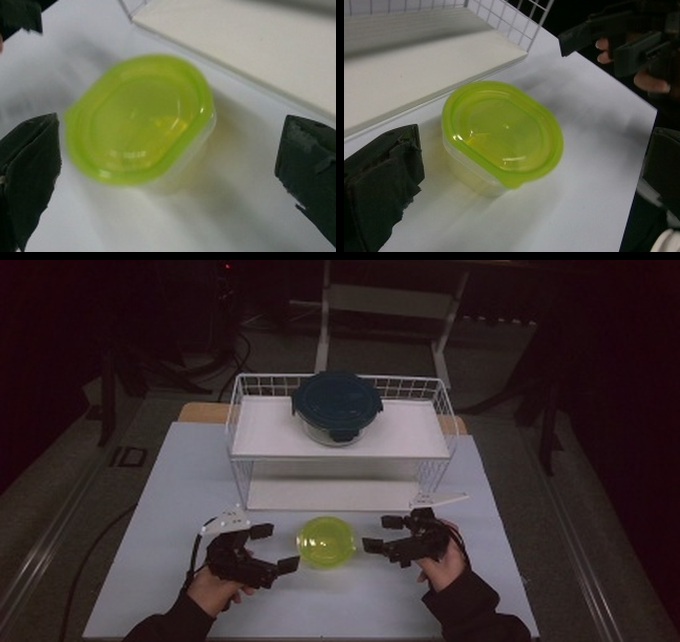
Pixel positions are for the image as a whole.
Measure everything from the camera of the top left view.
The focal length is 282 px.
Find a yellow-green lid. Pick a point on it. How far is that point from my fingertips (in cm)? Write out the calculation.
Where the fingertips would meet: at (162, 133), depth ≈ 11.2 cm
Yellow-green lid: at (142, 118), depth ≈ 19.2 cm
Forward = object depth - fingertip depth = 19.2 - 11.2 = 8.0 cm
Right of the fingertips ≈ -0.7 cm
Down from the fingertips ≈ -0.6 cm
Total distance = sqrt(forward^2 + right^2 + down^2) = sqrt(8.0^2 + (-0.7)^2 + (-0.6)^2) = 8.1 cm
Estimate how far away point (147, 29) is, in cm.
33.4
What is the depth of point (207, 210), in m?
0.194
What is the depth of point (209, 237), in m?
0.183
